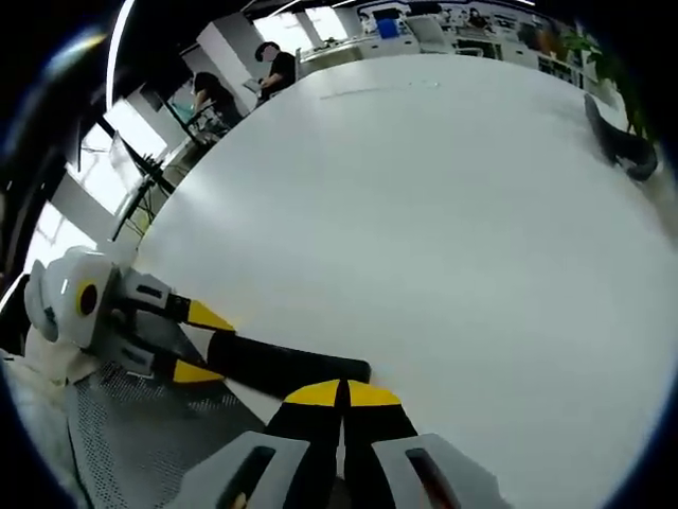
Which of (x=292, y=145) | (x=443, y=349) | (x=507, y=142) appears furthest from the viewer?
(x=292, y=145)

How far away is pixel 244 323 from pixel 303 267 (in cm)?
7.9

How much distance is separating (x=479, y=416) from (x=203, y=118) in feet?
7.608

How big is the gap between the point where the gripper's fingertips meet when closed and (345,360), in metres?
0.014

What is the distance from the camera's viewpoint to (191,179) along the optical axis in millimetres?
542

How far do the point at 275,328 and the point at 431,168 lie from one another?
0.219 m

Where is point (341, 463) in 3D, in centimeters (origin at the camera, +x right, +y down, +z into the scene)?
(0.1, 12.6, 10.7)

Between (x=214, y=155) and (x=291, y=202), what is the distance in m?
0.546

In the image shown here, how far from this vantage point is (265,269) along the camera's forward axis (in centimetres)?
21.7

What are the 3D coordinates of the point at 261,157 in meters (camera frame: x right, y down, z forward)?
(-0.153, -0.221, 0.369)

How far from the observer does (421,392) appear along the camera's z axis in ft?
0.394

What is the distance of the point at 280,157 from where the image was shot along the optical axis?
334 millimetres

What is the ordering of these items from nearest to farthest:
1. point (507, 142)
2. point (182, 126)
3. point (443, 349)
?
point (443, 349)
point (507, 142)
point (182, 126)

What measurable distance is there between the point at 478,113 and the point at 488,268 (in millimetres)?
273

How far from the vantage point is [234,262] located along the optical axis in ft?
0.796

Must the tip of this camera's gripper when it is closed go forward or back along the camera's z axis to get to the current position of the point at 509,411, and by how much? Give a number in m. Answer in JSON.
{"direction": "back", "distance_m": 0.038}

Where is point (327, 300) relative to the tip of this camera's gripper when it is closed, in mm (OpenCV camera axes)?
(-22, -33, 48)

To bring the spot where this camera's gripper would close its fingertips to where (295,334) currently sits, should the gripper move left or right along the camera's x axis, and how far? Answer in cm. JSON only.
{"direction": "left", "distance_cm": 4.8}

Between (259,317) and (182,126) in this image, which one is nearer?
(259,317)

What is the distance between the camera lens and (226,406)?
153mm

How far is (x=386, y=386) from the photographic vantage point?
13.0cm

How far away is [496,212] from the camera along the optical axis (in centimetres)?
15.5

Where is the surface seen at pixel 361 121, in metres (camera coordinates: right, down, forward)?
(0.034, -0.247, 0.304)

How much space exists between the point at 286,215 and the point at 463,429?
0.260 meters

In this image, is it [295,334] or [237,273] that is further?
[237,273]

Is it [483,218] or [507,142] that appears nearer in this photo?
[483,218]

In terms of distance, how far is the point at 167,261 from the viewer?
33.8 cm
